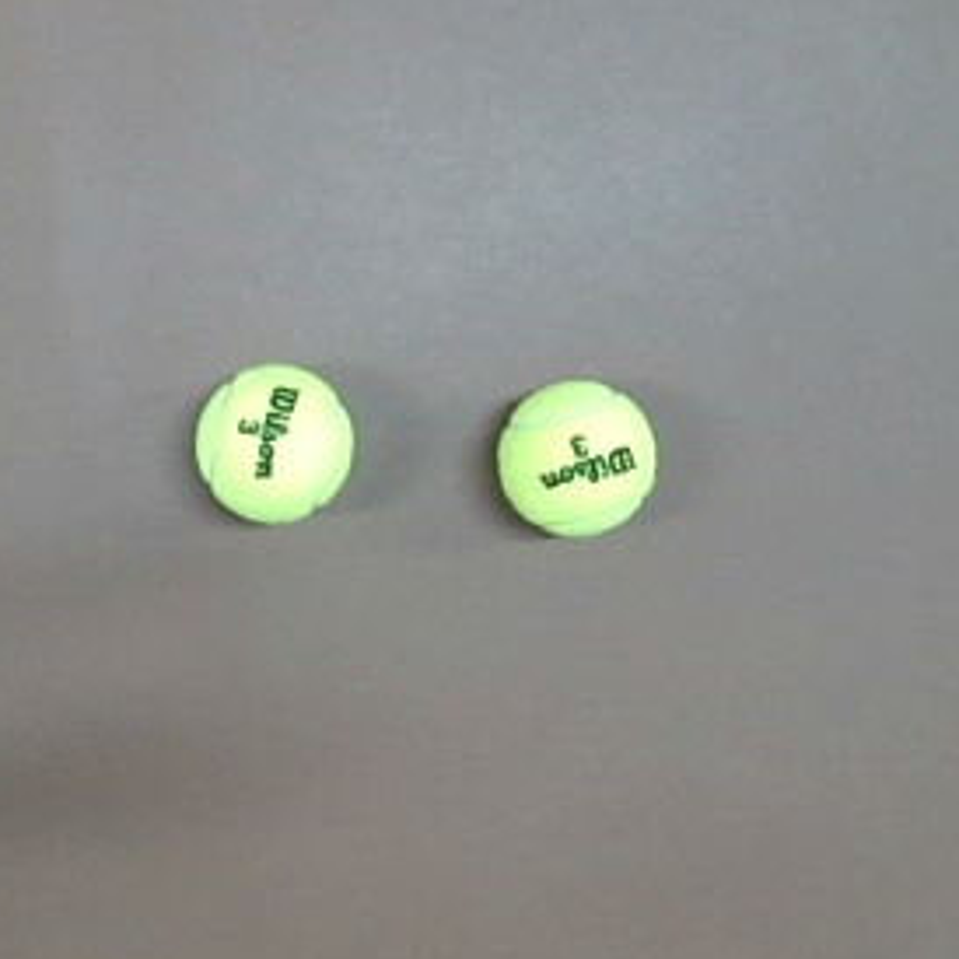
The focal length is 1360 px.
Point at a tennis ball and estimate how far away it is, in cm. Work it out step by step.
Pixel: (274, 439)
Endpoints: (274, 365), (274, 523)
Size in pixels = 523 - 365 = 158 px
Real size: about 6.7 cm
Distance = focal length * real size / size in pixels = 1360 * 6.7 / 158 = 57.7 cm
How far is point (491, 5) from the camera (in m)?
0.603
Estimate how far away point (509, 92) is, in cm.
60.9
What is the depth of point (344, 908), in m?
0.660
